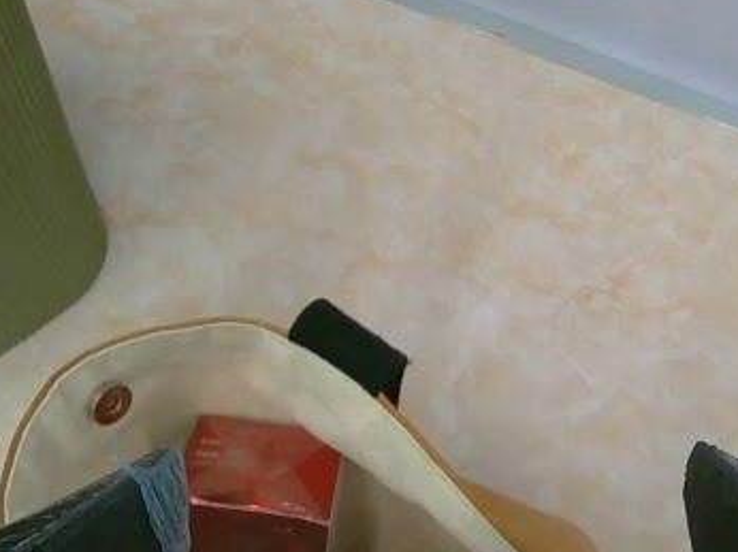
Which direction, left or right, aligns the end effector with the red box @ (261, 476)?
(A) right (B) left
B
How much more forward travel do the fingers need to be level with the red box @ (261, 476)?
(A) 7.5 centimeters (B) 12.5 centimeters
A
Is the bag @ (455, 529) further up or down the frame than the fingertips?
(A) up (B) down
B
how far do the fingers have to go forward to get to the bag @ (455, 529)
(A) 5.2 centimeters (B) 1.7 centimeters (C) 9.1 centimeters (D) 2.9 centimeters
D
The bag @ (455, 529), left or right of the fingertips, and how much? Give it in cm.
Right: 0.3 centimeters.
